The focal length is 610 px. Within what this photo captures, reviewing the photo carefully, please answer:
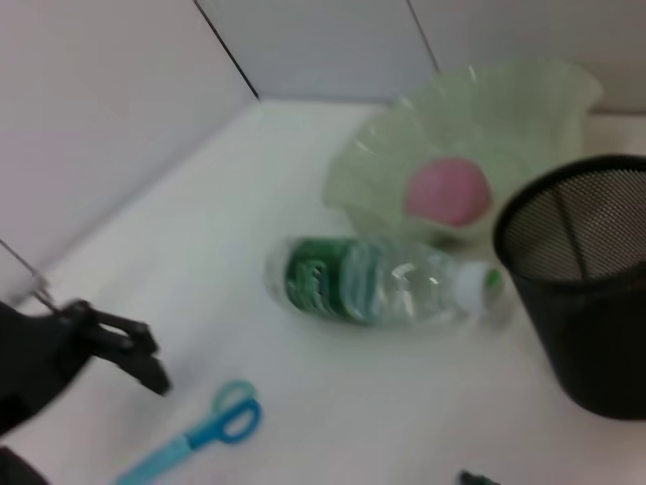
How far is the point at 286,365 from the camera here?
0.448m

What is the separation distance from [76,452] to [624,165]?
1.454ft

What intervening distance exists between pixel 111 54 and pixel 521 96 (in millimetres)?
546

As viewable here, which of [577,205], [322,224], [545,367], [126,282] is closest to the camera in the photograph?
[577,205]

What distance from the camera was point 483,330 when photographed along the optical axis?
0.385m

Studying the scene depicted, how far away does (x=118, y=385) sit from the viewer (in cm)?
53.2

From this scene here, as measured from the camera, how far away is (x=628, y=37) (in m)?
0.423

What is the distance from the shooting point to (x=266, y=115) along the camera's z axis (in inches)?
33.75

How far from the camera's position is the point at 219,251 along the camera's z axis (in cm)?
62.8

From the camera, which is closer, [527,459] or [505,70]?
[527,459]

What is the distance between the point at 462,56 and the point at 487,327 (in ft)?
0.904

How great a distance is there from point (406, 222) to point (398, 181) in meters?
0.132

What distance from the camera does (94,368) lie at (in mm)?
574

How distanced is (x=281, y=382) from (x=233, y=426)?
0.144 ft

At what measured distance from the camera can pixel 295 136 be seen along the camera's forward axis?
2.478 ft

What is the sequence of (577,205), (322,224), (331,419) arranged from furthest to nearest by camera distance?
1. (322,224)
2. (331,419)
3. (577,205)

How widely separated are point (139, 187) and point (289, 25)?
318mm

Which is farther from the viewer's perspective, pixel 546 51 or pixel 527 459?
pixel 546 51

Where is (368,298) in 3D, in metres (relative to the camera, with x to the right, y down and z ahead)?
(0.026, 0.036, 0.397)

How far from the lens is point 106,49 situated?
796 mm

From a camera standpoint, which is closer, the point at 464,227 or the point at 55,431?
the point at 464,227

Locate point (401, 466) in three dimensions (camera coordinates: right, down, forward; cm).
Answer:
(4.0, 12.4, 34.2)

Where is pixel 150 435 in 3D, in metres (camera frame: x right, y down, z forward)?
(-0.134, 0.144, 0.461)
